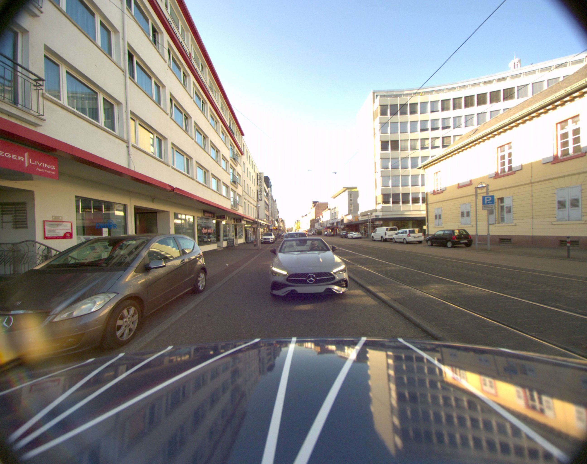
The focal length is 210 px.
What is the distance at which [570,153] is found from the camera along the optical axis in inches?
564

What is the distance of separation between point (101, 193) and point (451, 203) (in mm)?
26645

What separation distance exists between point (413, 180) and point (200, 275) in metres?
41.1

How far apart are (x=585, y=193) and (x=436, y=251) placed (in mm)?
7709

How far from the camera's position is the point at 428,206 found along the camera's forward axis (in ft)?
80.2

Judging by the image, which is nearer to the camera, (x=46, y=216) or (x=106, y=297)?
(x=106, y=297)

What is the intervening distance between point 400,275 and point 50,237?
1047 cm

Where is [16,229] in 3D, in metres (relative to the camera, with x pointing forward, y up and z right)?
(5.18, 0.13, -7.00)

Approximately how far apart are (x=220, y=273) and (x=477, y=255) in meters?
14.7

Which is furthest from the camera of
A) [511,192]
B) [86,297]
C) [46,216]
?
[511,192]

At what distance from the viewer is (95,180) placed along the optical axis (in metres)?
6.14

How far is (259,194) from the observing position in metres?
43.9

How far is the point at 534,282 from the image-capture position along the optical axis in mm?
5825

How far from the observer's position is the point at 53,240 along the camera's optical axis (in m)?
5.65

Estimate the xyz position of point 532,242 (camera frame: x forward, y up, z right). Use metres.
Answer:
(14.04, -0.54, 16.24)

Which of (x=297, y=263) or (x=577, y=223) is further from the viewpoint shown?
(x=577, y=223)

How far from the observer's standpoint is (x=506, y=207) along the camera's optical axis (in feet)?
51.5

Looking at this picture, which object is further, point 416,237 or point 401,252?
point 416,237

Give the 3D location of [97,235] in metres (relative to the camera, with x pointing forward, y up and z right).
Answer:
(7.05, -0.03, -6.74)

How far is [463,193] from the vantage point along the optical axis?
19485 millimetres

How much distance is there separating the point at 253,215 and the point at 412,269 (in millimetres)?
32702

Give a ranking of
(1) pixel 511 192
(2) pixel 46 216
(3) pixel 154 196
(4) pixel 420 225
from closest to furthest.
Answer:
1. (2) pixel 46 216
2. (3) pixel 154 196
3. (1) pixel 511 192
4. (4) pixel 420 225

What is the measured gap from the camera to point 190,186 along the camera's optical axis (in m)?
13.6
